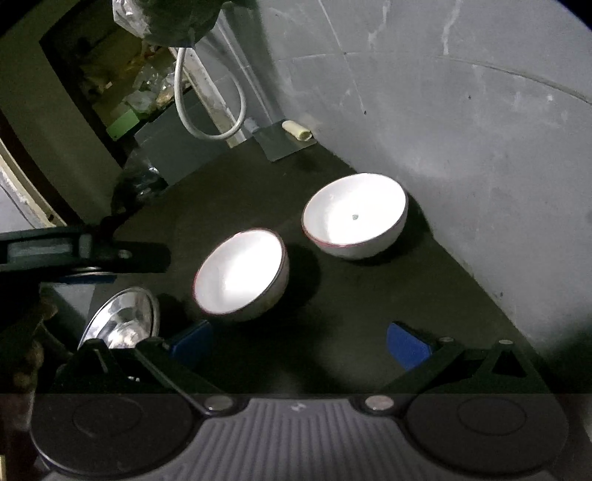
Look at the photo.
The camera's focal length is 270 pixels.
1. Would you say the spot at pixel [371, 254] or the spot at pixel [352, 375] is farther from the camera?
Farther: the spot at pixel [371, 254]
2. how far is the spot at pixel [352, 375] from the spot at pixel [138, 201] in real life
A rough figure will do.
It's about 72 inches.
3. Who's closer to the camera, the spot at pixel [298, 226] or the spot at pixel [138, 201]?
Should be the spot at pixel [298, 226].
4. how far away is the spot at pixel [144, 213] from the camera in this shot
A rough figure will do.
The spot at pixel [144, 213] sits about 21 inches away.
